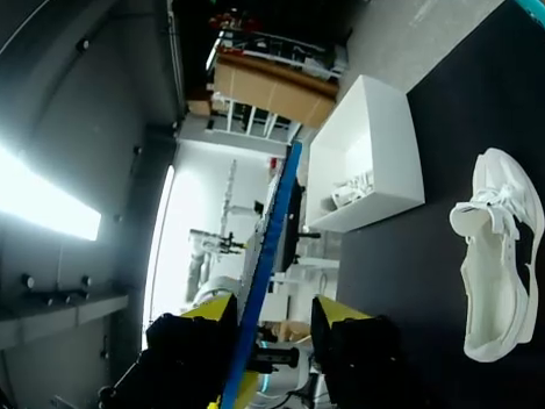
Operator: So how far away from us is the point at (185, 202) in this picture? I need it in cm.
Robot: 486 centimeters
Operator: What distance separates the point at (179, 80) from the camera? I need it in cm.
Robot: 407 centimeters
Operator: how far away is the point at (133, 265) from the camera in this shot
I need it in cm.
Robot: 431 centimeters
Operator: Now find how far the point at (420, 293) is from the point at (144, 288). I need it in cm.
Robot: 506 centimeters
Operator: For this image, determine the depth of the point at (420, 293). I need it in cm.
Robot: 40 centimeters
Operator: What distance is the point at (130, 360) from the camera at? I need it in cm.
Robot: 383 centimeters
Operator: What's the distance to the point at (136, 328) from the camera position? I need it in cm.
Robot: 406 centimeters
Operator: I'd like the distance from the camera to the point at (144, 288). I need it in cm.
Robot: 428 centimeters
